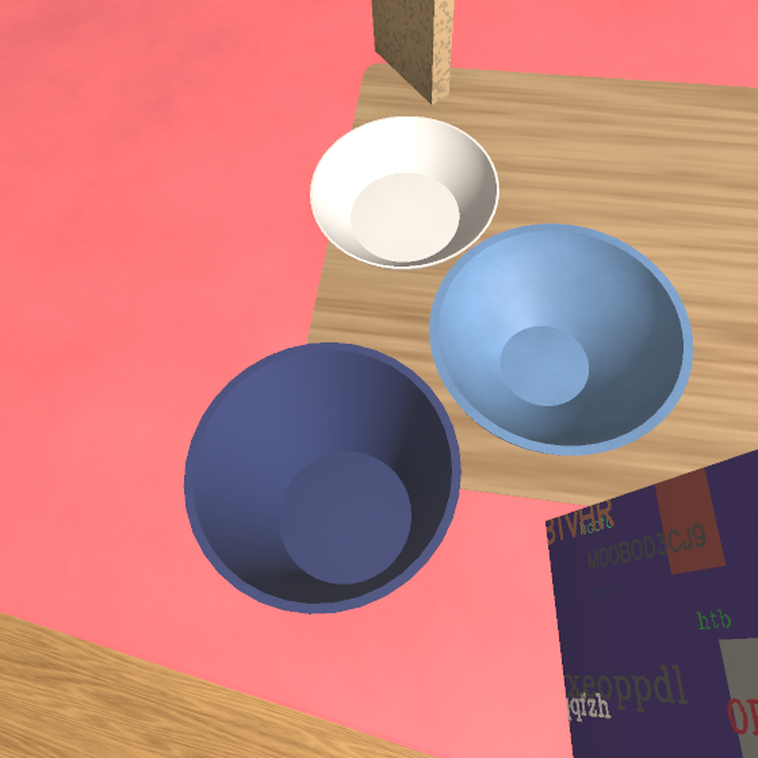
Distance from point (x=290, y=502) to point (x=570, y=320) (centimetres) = 15.7 centimeters
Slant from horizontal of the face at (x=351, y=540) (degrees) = 0°
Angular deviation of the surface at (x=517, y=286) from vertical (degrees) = 46°
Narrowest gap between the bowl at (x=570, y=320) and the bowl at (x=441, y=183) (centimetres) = 1.0 centimeters
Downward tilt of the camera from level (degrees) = 67°
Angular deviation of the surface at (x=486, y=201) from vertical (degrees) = 34°
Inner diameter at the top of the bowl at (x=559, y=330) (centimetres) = 10.2 centimeters
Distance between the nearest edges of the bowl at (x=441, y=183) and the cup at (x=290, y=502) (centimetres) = 7.5 centimeters
